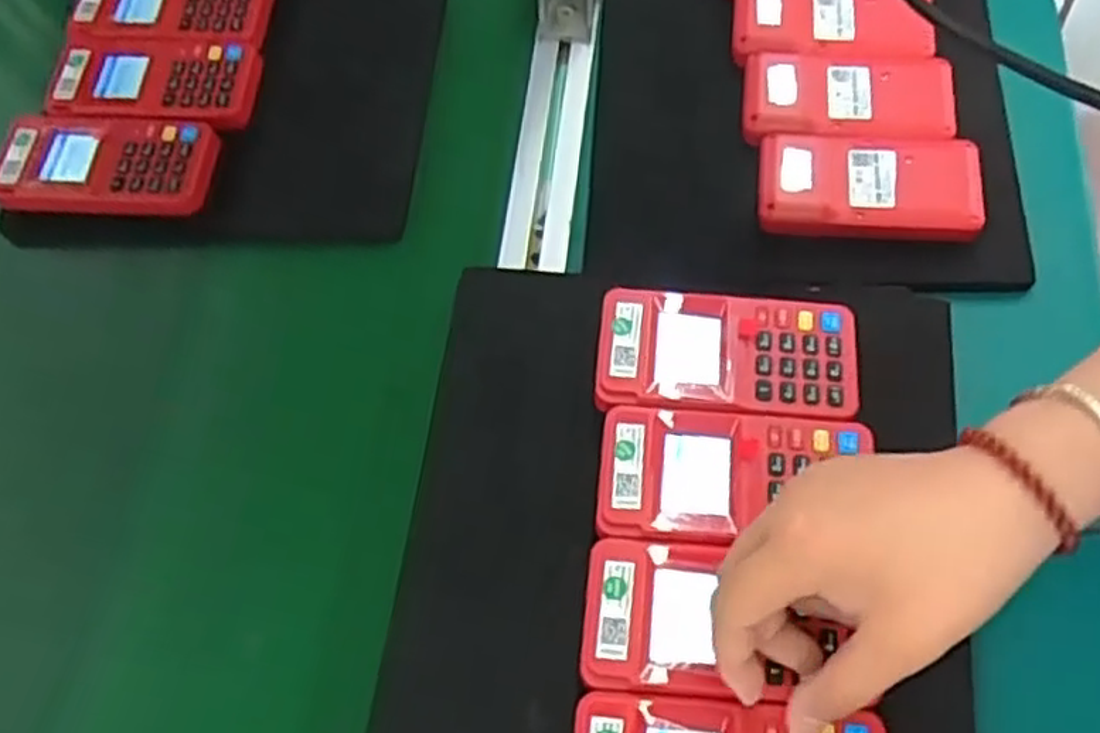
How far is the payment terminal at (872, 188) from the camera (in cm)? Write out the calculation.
Edge pixels: (758, 186), (984, 192)
Real span ≈ 12.9 cm
Span in pixels = √((984 − 758)² + (192 − 186)²) = 226 px
Focal length ≈ 900 px
Distance from the camera = focal length × real span ÷ span in pixels = 900 × 12.9 ÷ 226 = 51.4 cm
